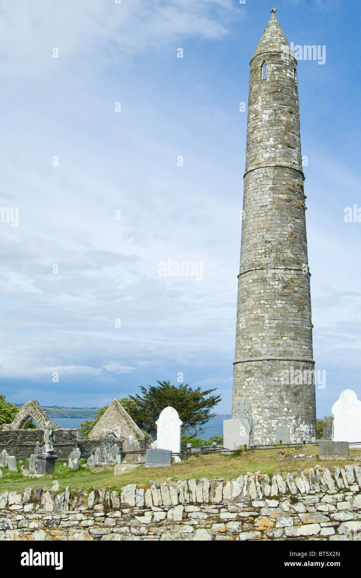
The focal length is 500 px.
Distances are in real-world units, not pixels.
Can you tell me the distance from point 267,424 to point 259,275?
5585 millimetres

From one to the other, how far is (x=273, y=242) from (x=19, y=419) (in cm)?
1889

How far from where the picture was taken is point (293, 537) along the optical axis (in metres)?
7.78

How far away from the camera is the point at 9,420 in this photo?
38.8 meters

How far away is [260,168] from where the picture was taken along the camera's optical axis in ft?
66.9

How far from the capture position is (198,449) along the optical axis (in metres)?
17.2

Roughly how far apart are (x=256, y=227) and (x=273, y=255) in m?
1.34

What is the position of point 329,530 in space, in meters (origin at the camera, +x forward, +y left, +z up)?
(7.85, -2.33, -3.78)

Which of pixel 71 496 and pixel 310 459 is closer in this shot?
pixel 71 496

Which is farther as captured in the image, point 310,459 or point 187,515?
point 310,459

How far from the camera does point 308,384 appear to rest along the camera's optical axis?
19.2 meters

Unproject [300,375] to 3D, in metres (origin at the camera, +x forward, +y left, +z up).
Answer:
(18.92, -4.53, -3.26)

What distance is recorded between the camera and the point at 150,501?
26.4ft

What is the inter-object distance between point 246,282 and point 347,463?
9921 millimetres

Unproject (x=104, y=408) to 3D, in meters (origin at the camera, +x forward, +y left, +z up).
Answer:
(48.00, 7.31, -11.42)

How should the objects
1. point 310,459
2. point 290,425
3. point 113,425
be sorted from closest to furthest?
point 310,459
point 290,425
point 113,425

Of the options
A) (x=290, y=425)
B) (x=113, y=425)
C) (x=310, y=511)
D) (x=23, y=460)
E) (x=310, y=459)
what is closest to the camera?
(x=310, y=511)

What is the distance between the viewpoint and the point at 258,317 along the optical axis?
19.3 metres

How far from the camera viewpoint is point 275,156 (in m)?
20.4

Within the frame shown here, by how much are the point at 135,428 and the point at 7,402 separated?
52.7 feet

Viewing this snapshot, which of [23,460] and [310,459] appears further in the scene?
[23,460]

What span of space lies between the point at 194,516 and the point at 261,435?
10.9 m

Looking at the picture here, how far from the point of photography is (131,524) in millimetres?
7996
